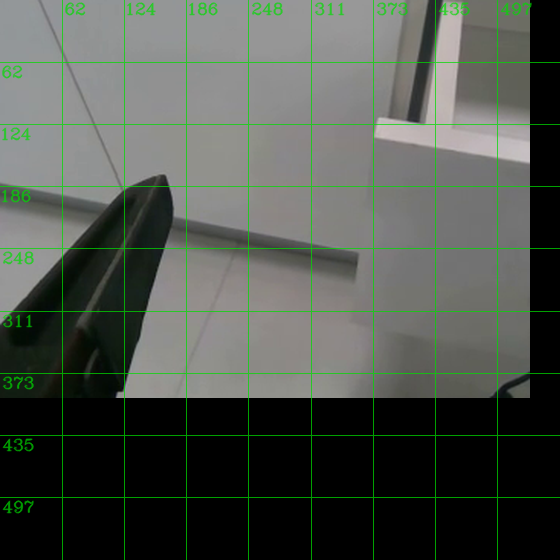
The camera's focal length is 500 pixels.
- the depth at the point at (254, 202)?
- approx. 70.2 cm
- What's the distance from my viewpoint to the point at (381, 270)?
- approx. 34.5 cm
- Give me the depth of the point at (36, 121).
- approx. 71.2 cm
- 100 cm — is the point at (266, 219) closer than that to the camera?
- yes
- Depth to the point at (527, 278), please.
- approx. 30.8 cm
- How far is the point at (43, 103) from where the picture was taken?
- approx. 68.0 cm
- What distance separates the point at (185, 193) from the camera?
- approx. 73.4 cm
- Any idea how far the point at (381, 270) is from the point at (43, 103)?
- approx. 52.4 cm
